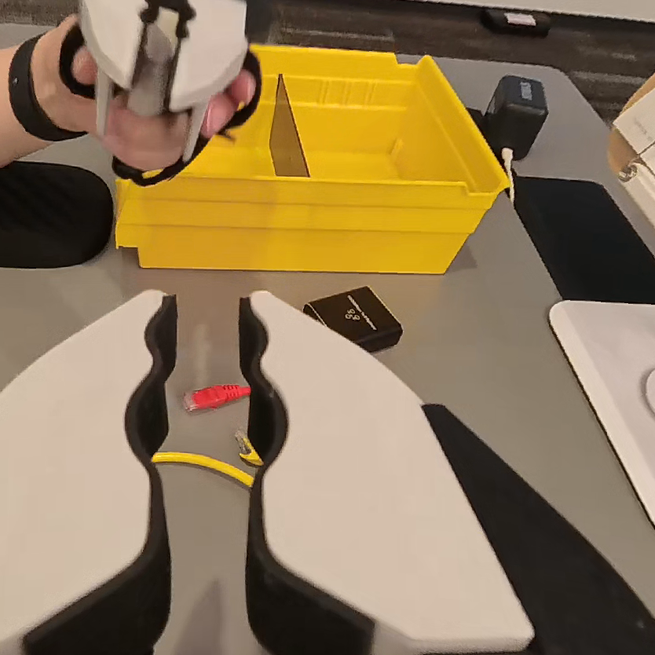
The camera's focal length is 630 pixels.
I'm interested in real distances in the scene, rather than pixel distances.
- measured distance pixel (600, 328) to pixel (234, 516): 35 centimeters
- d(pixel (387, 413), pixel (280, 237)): 42 centimeters
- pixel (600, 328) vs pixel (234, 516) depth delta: 19 centimeters
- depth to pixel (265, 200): 47 centimeters
